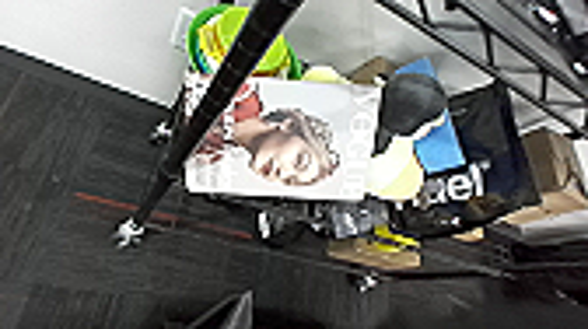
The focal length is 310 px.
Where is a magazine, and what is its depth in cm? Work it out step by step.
Pixel: (285, 145)
Edges: (278, 193), (287, 82)
Size in pixels = √((287 − 278)² + (193 − 82)²) = 111 px
Actual size ≈ 15.9 cm
Distance from the camera = focal length × actual size / size in pixels = 310 × 15.9 / 111 = 44.4 cm
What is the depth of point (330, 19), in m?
0.609
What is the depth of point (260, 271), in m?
1.111
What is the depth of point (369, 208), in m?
0.629
